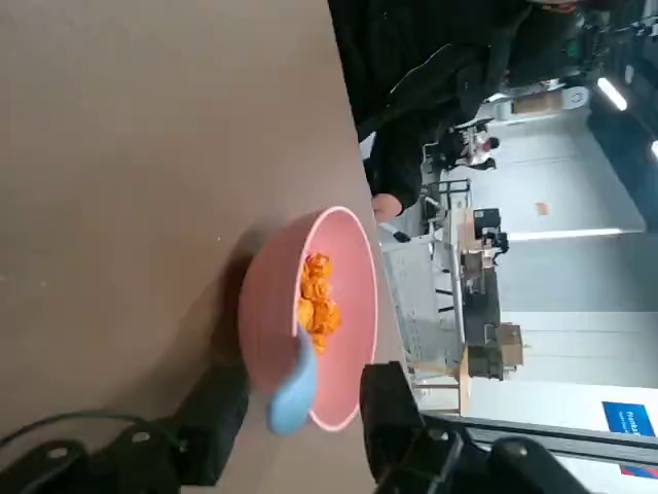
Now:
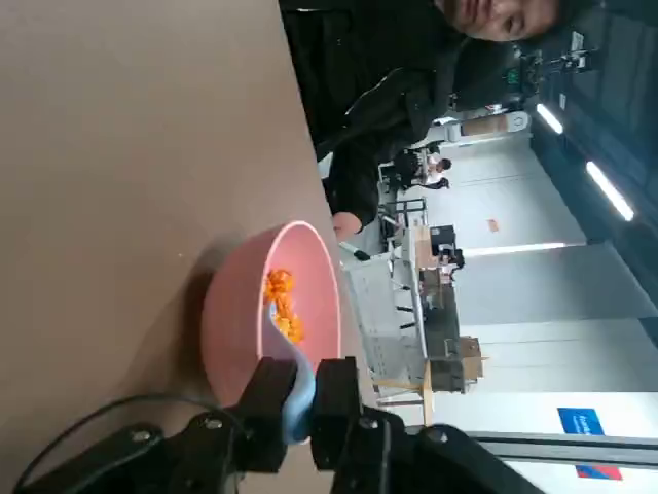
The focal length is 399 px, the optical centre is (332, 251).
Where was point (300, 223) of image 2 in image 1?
[340, 209]
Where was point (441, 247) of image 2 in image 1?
[485, 230]
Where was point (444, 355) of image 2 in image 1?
[483, 341]
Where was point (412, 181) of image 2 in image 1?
[457, 161]
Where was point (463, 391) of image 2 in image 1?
[501, 378]
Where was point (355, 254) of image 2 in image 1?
[394, 235]
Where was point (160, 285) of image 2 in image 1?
[201, 268]
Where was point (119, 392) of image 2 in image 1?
[161, 371]
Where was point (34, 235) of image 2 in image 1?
[82, 219]
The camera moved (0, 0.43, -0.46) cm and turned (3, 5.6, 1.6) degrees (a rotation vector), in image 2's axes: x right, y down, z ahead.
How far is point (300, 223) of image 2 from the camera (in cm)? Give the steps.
Match in image 1: (340, 209)
Lens distortion: small
Corrected for the turn = (340, 209) rotated by (-3, -5.6, -1.6) degrees = (300, 230)
Parallax in y = 230 − 223 = 7 px, too small to triangulate
Depth ≈ 24.9 cm
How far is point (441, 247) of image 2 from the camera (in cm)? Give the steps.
Match in image 1: (485, 230)
Lens distortion: small
Corrected for the turn = (485, 230) rotated by (-3, -5.6, -1.6) degrees = (441, 248)
Parallax in y = 248 − 247 = 1 px, too small to triangulate
Depth ≈ 252.5 cm
